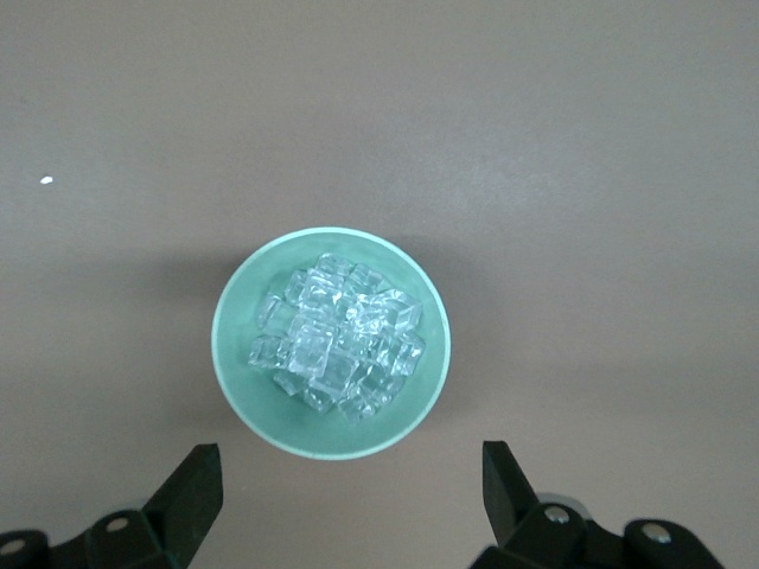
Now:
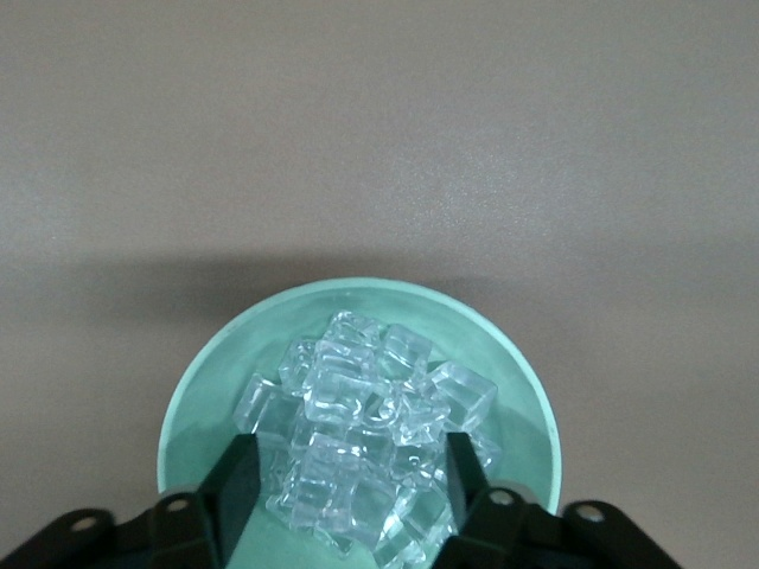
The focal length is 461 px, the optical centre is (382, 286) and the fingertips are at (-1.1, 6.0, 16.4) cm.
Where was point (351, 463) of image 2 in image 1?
[326, 345]
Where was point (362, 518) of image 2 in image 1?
[332, 380]
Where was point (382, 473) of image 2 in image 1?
[344, 350]
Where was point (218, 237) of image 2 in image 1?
[246, 204]
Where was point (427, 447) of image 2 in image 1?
[373, 336]
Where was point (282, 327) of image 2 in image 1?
[287, 262]
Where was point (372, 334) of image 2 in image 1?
[345, 268]
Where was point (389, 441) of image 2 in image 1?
[351, 332]
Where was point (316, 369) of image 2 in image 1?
[307, 286]
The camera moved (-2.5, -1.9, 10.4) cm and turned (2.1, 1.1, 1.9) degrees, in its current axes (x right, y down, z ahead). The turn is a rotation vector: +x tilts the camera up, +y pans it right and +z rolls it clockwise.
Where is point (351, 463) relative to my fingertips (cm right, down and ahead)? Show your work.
In image 1: (326, 345)
Lens distortion: small
Corrected for the turn = (326, 345) rotated by (-2.1, -1.1, -1.9) degrees = (319, 364)
Disparity in y = 364 − 463 = -99 px
Pixels from centre = 364 − 286 = 78 px
Depth = (focal length × move down − pixels from centre × move ahead) / disparity = (461 × (-1.9) − 78 × 10.4) / (-99) = (-875.9 − 811.2) / (-99) = -1687.1 / (-99) = 17.0 cm
Right of the camera = (x − centre x) × depth / focal length = (351 − 382) × 17.0 / 461 = -1.1 cm
Down from the camera = (y − centre y) × depth / focal length = (463 − 286) × 17.0 / 461 = 6.5 cm
From the fingertips = (right, down, depth) − fingertips = (-1.1, 6.5, 17.0) − (-1.1, 6.0, 16.4) = (0.0, 0.5, 0.6) cm
Would closing now pinch that exact spot? maybe
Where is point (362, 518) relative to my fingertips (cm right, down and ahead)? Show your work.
In image 1: (332, 380)
Lens distortion: small
Corrected for the turn = (332, 380) rotated by (-2.1, -1.1, -1.9) degrees = (326, 400)
Disparity in y = 400 − 518 = -118 px
Pixels from centre = 400 − 286 = 114 px
Depth = (focal length × move down − pixels from centre × move ahead) / disparity = (461 × (-1.9) − 114 × 10.4) / (-118) = (-875.9 − 1185.6) / (-118) = -2061.5 / (-118) = 17.5 cm
Right of the camera = (x − centre x) × depth / focal length = (362 − 382) × 17.5 / 461 = -0.8 cm
Down from the camera = (y − centre y) × depth / focal length = (518 − 286) × 17.5 / 461 = 8.8 cm
From the fingertips = (right, down, depth) − fingertips = (-0.8, 8.8, 17.5) − (-1.1, 6.0, 16.4) = (0.3, 2.8, 1.1) cm
Would closing now pinch that exact spot? no
